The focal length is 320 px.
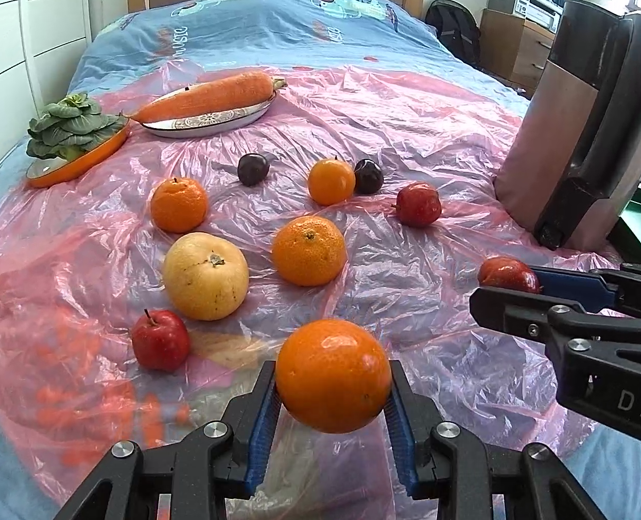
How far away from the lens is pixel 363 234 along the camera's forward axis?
0.223 metres

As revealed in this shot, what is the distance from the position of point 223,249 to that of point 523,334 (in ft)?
0.523

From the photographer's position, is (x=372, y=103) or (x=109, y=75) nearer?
(x=372, y=103)

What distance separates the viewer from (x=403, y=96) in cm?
42.6

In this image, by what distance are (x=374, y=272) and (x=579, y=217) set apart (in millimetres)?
199

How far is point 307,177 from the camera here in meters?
0.267

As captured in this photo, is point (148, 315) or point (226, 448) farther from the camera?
point (148, 315)

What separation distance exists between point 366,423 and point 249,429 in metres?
0.037

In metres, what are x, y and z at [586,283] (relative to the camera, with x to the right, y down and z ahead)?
(0.124, 0.007, 0.109)

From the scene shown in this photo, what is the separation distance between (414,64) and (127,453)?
96.2 cm

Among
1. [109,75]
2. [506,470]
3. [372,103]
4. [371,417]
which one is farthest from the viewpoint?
[109,75]

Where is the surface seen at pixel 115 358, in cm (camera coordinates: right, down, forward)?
(-11.7, 5.3, 14.5)

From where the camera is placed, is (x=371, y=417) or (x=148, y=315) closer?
(x=371, y=417)

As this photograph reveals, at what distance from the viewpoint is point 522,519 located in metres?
0.042

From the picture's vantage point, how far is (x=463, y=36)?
129.2 cm

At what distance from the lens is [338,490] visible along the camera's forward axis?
0.363 ft

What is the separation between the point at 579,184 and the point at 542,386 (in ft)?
0.494

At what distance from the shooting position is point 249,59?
634mm

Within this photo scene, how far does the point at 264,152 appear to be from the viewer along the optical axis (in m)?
0.293

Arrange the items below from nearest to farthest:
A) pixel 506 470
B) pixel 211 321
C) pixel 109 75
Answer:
pixel 506 470 → pixel 211 321 → pixel 109 75

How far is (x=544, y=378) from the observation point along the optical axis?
14.6 cm

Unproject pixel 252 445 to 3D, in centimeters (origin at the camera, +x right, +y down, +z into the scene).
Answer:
(-1.8, 4.7, 6.9)

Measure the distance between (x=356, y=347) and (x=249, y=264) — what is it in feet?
0.420
